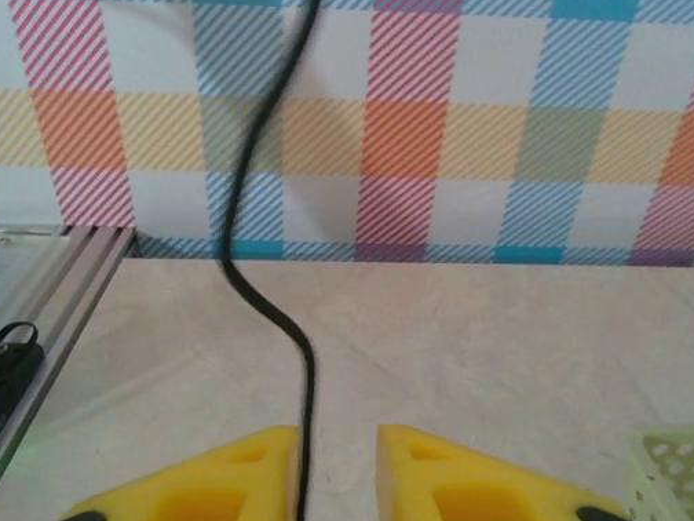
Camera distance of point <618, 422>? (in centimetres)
42.1
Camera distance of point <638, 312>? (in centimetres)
54.6
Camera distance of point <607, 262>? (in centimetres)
69.4
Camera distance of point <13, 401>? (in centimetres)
39.1
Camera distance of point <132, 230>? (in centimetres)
62.7
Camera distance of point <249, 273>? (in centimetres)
56.4
